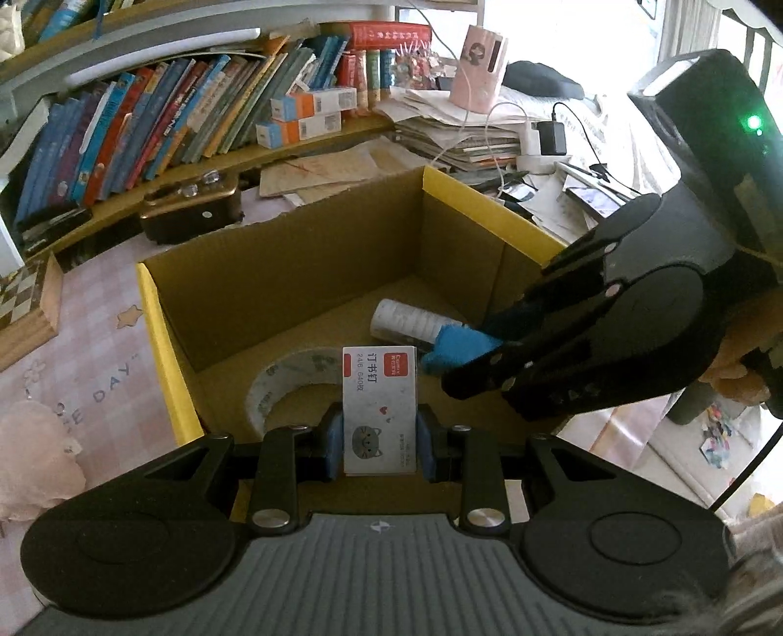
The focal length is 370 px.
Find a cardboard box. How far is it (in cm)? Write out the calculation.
Pixel: (379, 376)
Endpoints: (378, 346), (381, 473)
Apparent size = √((381 - 378)² + (473 - 346)²) = 127 px
Real size ≈ 5.2 cm
Distance from the camera = focal length × real size / apparent size = 370 × 5.2 / 127 = 15.1 cm
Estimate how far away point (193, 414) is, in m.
0.142
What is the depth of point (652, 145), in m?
1.542
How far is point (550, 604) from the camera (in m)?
0.037
